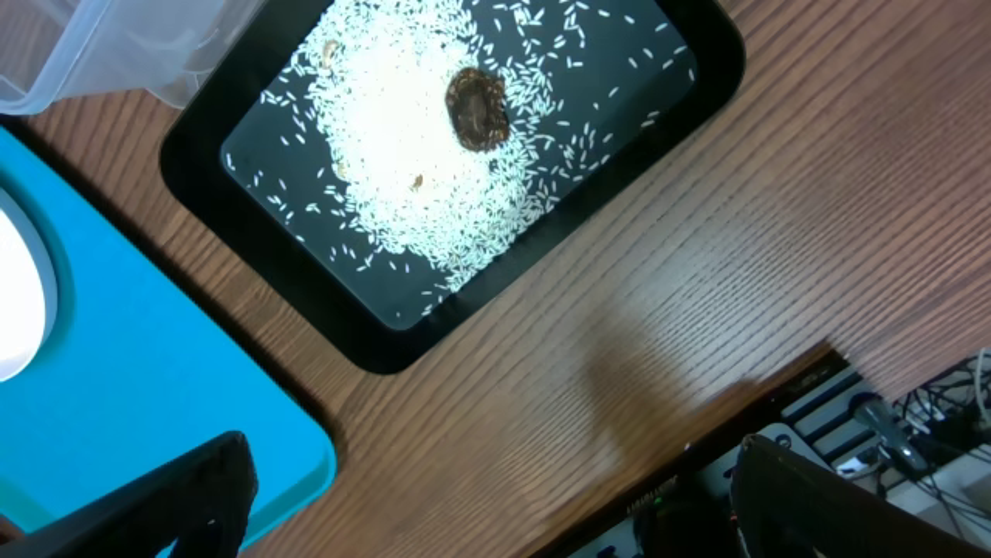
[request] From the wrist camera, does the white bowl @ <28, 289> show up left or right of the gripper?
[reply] I'd say left.
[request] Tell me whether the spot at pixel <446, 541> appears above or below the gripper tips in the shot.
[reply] The spot at pixel <446, 541> appears below the gripper tips in the shot.
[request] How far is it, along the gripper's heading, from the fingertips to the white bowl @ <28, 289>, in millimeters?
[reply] Close to 240 mm.
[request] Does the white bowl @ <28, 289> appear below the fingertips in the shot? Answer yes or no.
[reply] No.
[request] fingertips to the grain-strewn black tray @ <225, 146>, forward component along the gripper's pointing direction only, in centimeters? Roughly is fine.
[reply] Approximately 24 cm.
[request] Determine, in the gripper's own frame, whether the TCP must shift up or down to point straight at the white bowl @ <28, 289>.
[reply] Go down.
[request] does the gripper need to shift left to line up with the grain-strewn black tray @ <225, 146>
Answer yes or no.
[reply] Yes
